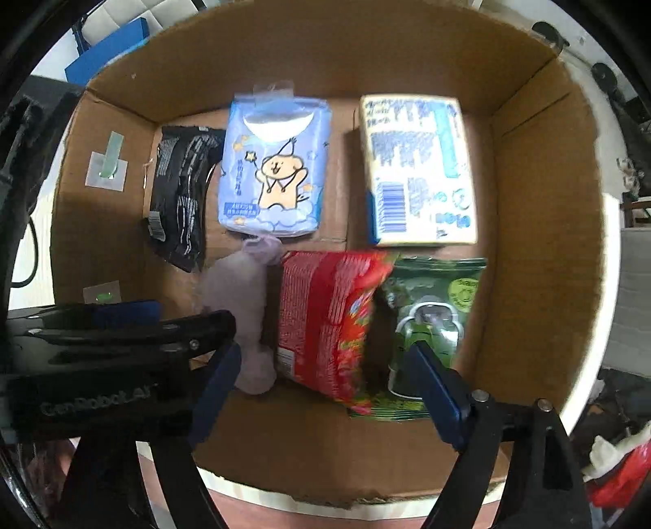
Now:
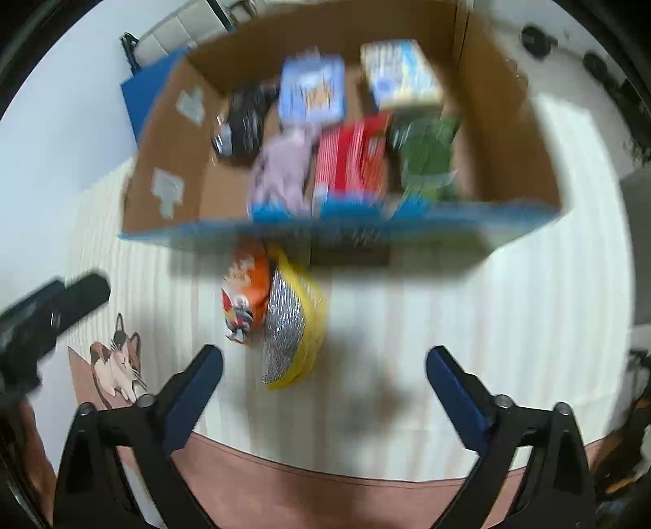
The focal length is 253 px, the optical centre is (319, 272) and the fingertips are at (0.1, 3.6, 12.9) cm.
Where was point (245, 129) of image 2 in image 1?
[178, 225]
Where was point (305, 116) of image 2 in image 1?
[259, 218]
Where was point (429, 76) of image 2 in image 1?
[467, 184]
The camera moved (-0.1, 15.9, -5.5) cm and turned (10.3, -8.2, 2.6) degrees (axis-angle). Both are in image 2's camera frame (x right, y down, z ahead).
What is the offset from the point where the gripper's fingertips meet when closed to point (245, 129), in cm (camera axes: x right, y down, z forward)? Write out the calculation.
Same point in image 1: (178, 225)
Lens distortion: too large to triangulate
Depth ≈ 24.9 cm
Right of the camera ≈ -8.5 cm
Down from the camera ≈ -16.5 cm
From the fingertips = (right, down, depth) − fingertips = (-8.5, -16.5, 24.9) − (0.1, 3.6, 12.9) = (-8.6, -20.1, 12.0) cm
If I closed now, would that point be between the fingertips? no
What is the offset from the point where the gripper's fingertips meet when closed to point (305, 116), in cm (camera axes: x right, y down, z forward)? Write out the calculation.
Same point in image 1: (259, 218)
Lens distortion: too large to triangulate
Depth ≈ 22.6 cm
Right of the camera ≈ -1.4 cm
Down from the camera ≈ -16.3 cm
From the fingertips = (right, down, depth) − fingertips = (-1.4, -16.3, 22.6) − (0.1, 3.6, 12.9) = (-1.5, -19.9, 9.7) cm
If I closed now, would that point be between the fingertips? no
